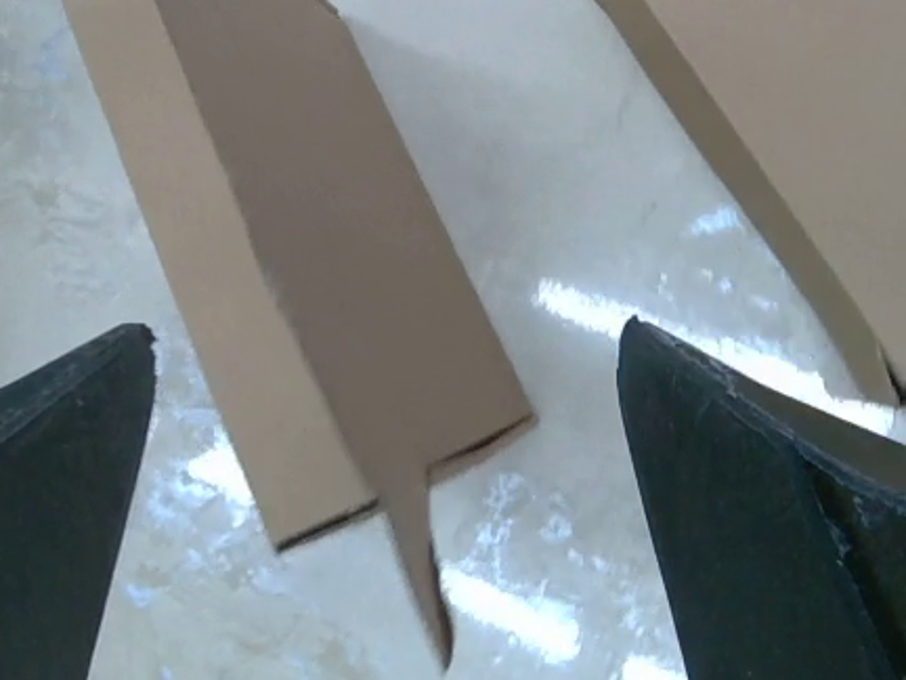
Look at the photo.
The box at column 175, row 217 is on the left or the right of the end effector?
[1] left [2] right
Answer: 1
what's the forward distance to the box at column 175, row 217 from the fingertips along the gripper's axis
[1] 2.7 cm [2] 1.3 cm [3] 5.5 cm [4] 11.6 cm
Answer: 4
